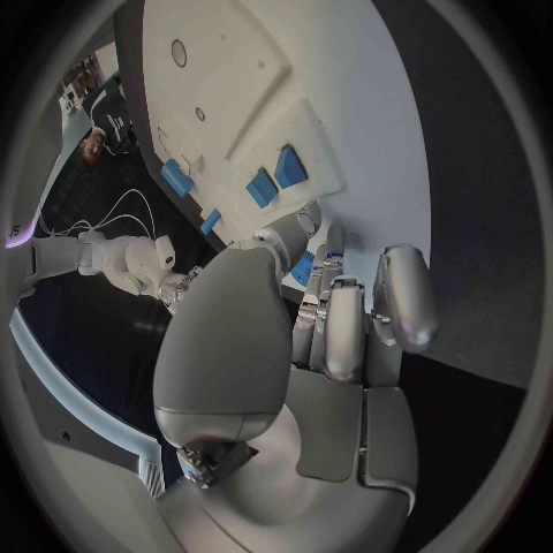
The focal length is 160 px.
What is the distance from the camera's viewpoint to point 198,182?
23.1 cm

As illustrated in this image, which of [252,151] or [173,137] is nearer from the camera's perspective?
[252,151]

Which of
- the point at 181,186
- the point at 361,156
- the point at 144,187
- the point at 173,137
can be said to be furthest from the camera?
the point at 144,187

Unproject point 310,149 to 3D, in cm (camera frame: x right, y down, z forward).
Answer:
(2.0, -6.7, 8.9)

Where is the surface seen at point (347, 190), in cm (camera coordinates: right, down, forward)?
(4.8, -4.9, 10.0)

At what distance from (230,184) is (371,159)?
16.0cm

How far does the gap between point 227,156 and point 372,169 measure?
0.454ft

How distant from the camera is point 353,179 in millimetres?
91

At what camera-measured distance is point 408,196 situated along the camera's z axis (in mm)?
73

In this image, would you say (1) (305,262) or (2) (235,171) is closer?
(2) (235,171)

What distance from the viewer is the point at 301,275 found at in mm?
206

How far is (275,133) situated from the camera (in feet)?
0.304

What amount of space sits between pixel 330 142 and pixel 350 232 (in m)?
0.065

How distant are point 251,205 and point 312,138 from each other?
118mm

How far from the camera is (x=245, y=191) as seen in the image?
0.169 meters

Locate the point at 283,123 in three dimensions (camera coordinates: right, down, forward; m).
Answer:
(0.003, -0.080, 0.084)

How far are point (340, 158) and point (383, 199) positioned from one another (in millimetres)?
36

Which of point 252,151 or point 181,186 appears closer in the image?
point 252,151

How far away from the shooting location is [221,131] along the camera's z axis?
120 mm

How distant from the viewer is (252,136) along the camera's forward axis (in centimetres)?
11.1

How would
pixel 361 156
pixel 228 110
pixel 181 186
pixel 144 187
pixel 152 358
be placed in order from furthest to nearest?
pixel 152 358, pixel 144 187, pixel 181 186, pixel 228 110, pixel 361 156

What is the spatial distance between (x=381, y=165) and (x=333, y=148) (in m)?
0.031

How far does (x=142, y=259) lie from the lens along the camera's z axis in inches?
10.09
